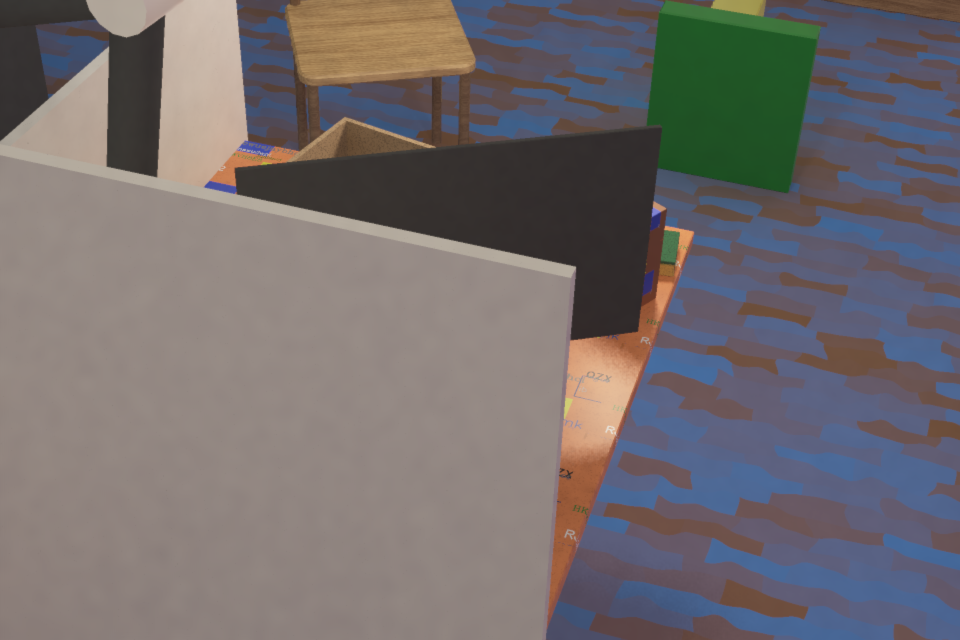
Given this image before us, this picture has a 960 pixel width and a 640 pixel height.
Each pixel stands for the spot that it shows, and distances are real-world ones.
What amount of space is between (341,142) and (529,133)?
5.791 feet

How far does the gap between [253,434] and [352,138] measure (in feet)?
2.936

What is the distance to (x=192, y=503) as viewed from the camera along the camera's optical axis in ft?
6.140

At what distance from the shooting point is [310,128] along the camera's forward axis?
142.53 inches

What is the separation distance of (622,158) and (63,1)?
75.1 cm

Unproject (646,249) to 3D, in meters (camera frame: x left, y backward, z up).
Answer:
(-0.237, -2.073, 0.100)

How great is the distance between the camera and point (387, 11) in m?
3.804

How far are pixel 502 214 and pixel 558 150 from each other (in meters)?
0.118

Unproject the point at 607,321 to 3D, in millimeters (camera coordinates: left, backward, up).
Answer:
(-187, -2141, -2)

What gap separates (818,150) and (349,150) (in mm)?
2049

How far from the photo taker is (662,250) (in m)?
2.470

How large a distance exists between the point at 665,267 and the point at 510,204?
0.558 m

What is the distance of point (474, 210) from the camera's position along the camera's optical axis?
77.28 inches

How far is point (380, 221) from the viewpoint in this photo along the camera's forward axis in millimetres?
1939

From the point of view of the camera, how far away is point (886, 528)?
9.921 feet

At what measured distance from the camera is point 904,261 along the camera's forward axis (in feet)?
12.378

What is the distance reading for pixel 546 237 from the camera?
6.624 feet

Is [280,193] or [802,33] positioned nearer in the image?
[280,193]

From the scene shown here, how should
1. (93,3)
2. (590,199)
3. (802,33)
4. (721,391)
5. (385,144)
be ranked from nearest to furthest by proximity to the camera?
(93,3) → (590,199) → (385,144) → (721,391) → (802,33)

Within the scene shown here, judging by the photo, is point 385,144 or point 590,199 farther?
point 385,144

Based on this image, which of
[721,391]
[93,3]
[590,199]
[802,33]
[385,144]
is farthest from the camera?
[802,33]

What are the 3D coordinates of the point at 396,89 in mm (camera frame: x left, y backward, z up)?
(253, -4408, 698)

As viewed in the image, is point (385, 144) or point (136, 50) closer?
point (136, 50)
